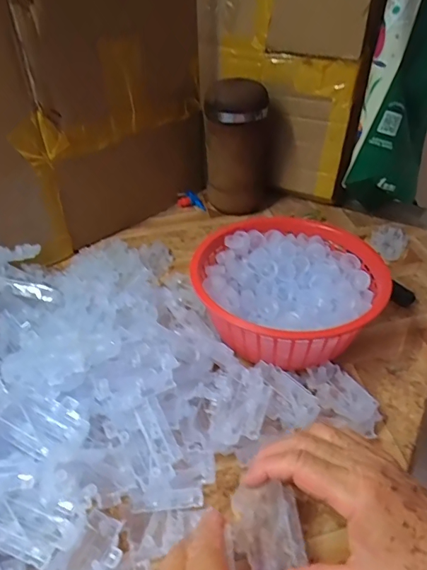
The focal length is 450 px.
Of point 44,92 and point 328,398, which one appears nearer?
point 328,398

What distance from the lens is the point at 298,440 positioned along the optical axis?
0.318 metres

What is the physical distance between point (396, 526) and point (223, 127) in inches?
20.17

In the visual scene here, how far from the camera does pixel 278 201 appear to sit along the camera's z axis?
2.426ft

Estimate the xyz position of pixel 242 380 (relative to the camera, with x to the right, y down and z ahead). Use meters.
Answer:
(0.025, 0.083, 0.393)

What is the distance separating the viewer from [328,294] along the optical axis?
44.1 cm

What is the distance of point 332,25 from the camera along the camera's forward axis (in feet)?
2.072

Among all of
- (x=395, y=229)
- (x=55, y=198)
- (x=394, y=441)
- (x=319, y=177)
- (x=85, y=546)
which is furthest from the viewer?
(x=319, y=177)

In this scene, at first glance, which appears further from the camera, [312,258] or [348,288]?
[312,258]

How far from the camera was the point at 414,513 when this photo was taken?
26.8 cm

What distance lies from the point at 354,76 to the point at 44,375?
0.558 meters

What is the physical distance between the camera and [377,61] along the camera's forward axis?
23.37 inches

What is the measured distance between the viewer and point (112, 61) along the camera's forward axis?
1.801 feet

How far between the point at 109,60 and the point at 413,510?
54.9cm

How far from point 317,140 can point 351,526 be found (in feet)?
1.865

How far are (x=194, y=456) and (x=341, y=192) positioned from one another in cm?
49.3

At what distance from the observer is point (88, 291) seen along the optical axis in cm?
48.7

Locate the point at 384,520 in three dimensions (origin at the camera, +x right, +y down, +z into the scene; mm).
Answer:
(99, 137, 262)

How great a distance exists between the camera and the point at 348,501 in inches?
10.60

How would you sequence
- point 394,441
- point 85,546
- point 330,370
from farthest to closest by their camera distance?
point 330,370 → point 394,441 → point 85,546

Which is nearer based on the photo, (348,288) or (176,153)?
(348,288)

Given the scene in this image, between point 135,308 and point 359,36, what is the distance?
477mm

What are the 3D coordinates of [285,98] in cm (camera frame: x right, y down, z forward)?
(11.0, -28.3, 68.7)
